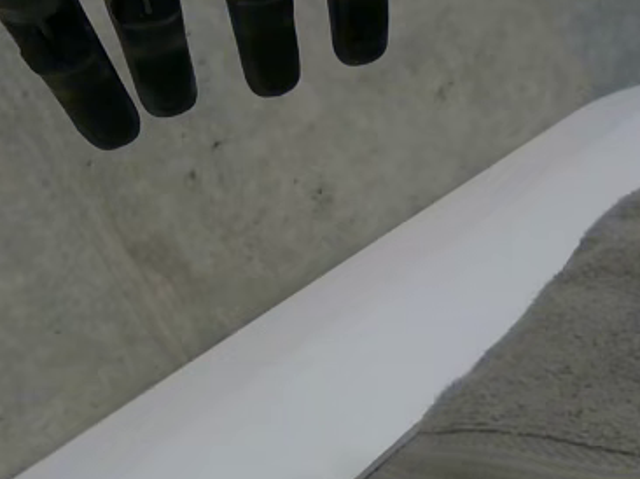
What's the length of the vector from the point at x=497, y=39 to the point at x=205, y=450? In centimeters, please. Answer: 63.7
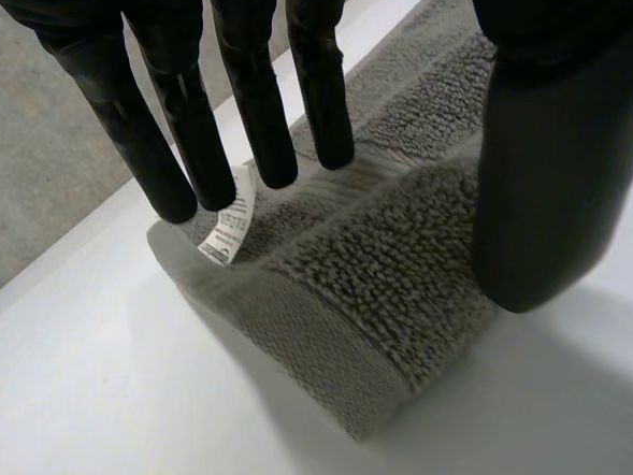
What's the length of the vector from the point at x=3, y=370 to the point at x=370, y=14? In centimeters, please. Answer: 51.4
